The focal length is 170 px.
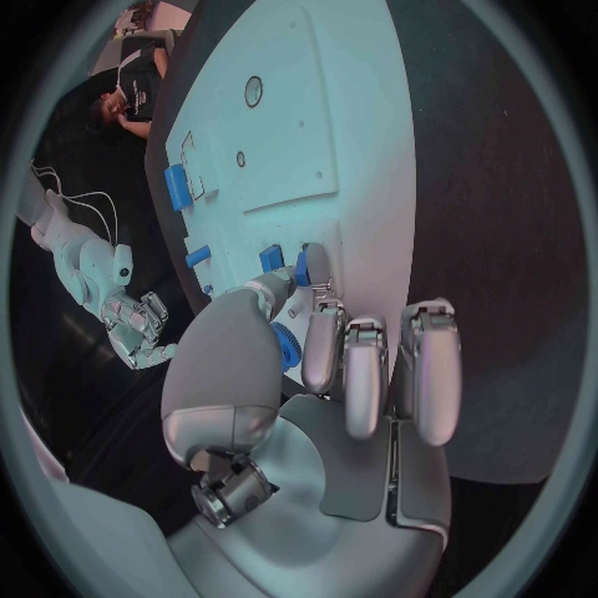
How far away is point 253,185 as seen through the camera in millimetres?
140

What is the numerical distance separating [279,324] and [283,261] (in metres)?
0.09

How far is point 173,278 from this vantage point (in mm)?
916

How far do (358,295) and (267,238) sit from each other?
0.10m

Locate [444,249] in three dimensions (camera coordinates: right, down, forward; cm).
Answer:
(9.4, -2.6, 8.7)

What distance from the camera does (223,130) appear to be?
0.13 metres

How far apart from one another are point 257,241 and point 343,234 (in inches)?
3.66

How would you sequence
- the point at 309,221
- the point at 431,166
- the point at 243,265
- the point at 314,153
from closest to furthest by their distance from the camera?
the point at 431,166
the point at 314,153
the point at 309,221
the point at 243,265

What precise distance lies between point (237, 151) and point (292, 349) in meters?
0.19

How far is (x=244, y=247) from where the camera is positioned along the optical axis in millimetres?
198

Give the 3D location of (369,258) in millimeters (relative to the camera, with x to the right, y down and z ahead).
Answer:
(50, -24, 119)

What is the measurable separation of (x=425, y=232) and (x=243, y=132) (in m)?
0.16

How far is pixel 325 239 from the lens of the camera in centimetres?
12.7

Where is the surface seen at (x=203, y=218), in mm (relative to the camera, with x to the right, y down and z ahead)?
(-160, -104, 235)

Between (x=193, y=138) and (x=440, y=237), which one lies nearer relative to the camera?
(x=440, y=237)

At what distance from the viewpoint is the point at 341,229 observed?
0.12 m

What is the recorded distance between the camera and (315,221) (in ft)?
0.41

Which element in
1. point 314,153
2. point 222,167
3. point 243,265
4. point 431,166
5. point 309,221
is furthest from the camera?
point 243,265

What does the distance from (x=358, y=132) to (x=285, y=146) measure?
53mm

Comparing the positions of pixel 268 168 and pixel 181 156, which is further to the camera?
pixel 181 156

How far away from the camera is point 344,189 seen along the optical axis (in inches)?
4.20

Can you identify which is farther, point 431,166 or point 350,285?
point 350,285

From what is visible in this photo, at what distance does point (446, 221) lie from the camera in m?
0.08
